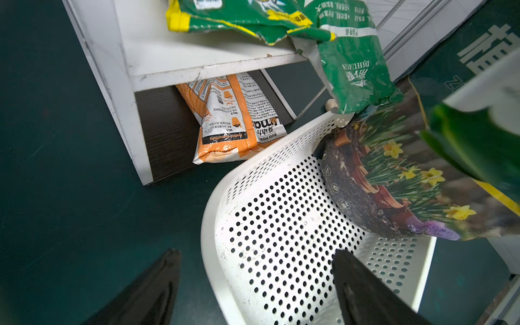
Alignment to the green bag located at (268, 19), two components please: lateral and vertical. Answer in cm. Format: JSON Count right and down as positive.
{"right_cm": 0.7, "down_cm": -10.7}

What side-to-side motion aligns the claw with the white perforated basket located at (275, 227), in cm? Format: JSON Use signs: + is right.
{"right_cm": 2.7}

